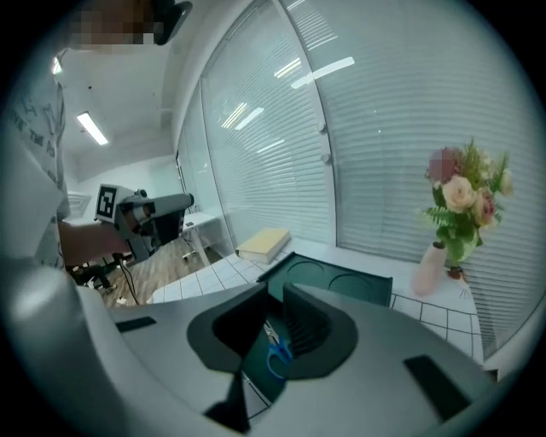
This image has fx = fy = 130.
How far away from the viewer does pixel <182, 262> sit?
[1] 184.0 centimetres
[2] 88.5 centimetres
1
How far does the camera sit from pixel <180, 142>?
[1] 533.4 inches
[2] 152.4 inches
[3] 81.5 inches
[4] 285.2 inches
3
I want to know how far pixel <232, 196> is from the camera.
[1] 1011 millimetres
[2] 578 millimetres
1
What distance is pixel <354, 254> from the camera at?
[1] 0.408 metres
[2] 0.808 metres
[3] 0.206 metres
1
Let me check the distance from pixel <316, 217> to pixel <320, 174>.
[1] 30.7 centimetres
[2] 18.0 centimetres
2
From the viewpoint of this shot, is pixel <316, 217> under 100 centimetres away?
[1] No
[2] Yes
2
